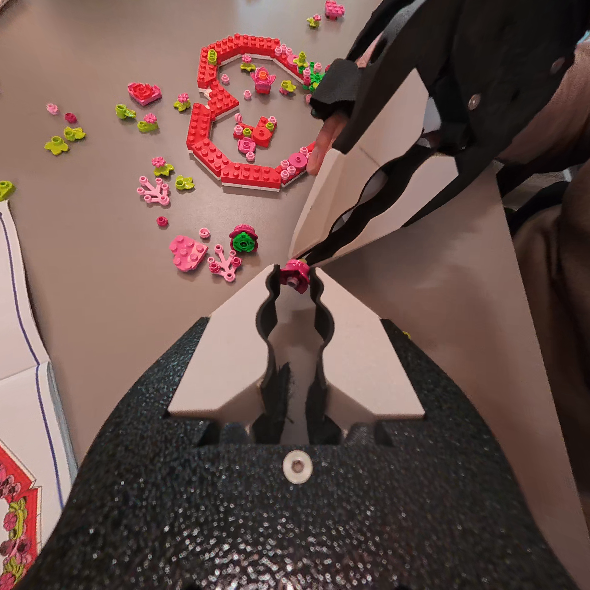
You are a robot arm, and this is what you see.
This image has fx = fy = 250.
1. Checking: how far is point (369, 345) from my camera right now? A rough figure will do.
It's about 8 centimeters away.
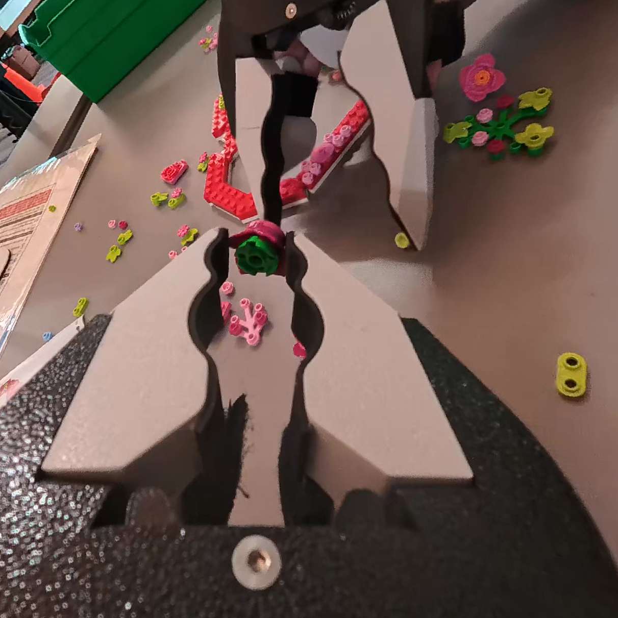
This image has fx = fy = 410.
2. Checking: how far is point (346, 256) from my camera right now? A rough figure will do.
It's about 23 centimeters away.
